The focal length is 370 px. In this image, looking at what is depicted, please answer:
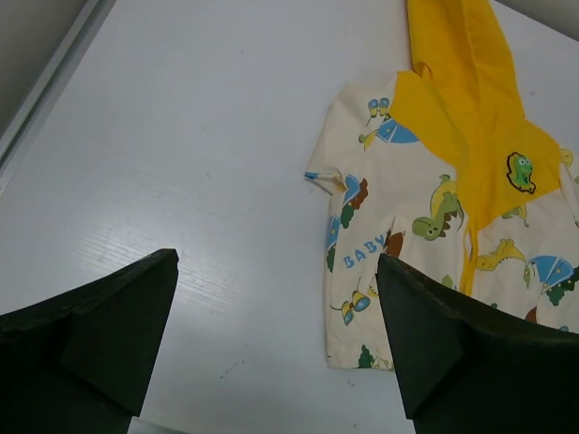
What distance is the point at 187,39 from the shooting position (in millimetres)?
436

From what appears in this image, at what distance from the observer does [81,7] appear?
1.394 ft

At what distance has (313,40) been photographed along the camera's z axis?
0.48 metres

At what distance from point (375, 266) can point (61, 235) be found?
1.050 ft

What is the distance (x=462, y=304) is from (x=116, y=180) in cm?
36.7

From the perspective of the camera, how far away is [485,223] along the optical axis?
0.43 meters

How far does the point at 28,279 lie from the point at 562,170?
0.65 m

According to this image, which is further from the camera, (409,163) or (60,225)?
(409,163)

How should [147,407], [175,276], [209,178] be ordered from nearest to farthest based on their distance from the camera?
[175,276] → [147,407] → [209,178]

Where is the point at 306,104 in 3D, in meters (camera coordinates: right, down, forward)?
(0.021, -0.137, 0.451)

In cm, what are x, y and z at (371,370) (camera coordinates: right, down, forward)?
(8.7, 16.4, 39.0)

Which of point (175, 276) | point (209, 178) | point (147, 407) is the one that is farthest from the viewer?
point (209, 178)

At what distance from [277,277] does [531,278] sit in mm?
309

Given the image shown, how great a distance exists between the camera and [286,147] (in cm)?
43.0

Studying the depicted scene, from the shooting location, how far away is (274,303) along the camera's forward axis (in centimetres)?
38.3

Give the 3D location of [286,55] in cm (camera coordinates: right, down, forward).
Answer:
(-0.3, -20.2, 46.2)

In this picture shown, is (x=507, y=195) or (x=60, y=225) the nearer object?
(x=60, y=225)

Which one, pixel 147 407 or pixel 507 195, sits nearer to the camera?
pixel 147 407

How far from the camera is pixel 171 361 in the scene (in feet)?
1.14

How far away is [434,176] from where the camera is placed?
408mm

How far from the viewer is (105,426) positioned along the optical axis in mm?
94

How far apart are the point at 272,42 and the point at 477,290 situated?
1.260ft

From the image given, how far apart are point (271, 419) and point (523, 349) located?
353 millimetres
